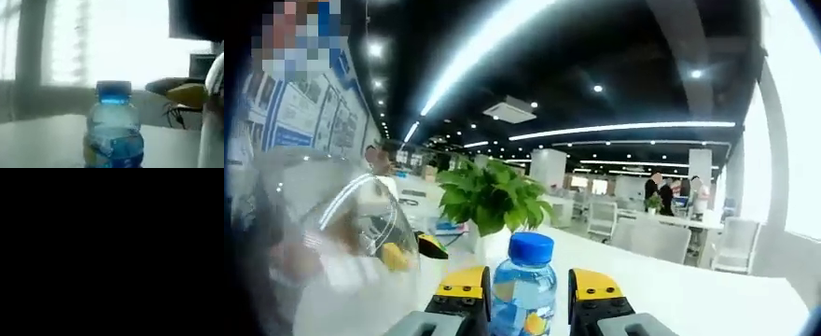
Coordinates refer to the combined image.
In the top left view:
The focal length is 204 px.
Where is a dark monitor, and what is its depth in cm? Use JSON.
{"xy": [217, 8], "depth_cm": 91.9}
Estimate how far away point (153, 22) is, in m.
1.499
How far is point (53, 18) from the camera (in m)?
2.110
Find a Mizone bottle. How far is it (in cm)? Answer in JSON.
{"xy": [115, 162], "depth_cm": 20.5}
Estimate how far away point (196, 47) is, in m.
1.332
